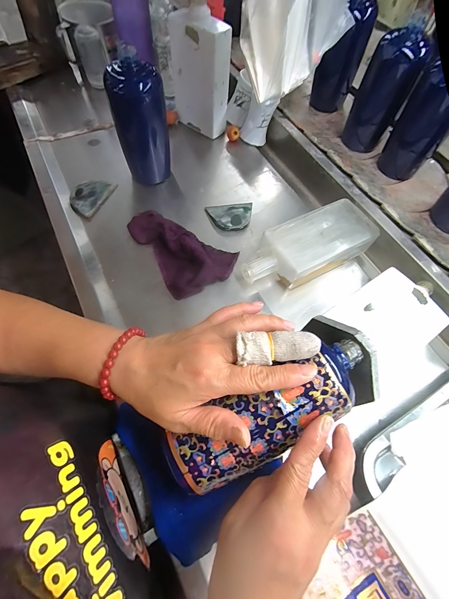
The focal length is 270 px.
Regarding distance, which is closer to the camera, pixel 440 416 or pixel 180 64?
pixel 440 416

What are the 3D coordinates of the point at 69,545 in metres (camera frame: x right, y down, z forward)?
(-0.109, 0.173, 0.191)

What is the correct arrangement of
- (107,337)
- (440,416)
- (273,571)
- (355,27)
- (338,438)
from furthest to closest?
(355,27) > (440,416) > (107,337) > (338,438) > (273,571)

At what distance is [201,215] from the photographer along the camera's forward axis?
1.586 ft

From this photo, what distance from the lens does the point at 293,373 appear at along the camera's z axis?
0.208 metres

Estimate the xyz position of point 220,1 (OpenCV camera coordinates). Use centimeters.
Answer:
(-0.8, -52.0, 47.4)

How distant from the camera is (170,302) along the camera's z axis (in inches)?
15.71

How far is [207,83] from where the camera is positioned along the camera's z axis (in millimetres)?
483

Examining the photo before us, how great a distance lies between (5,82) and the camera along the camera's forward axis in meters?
0.598

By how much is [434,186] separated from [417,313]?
29.4 centimetres

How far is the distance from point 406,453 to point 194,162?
1.919 ft

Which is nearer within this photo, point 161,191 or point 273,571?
point 273,571

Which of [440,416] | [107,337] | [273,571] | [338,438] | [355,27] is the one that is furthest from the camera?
[355,27]

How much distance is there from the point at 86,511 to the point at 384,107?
2.302 ft

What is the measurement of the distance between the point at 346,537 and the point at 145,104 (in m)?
0.607

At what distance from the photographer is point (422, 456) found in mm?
313

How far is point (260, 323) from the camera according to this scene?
23.5 cm

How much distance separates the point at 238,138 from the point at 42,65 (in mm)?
497

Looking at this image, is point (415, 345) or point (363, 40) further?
point (363, 40)

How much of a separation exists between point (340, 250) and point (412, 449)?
26.9 centimetres

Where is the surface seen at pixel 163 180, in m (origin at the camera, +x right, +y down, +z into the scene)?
(-0.115, -0.224, 0.512)

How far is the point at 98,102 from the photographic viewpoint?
24.52 inches

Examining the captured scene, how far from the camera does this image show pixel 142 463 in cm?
26.8
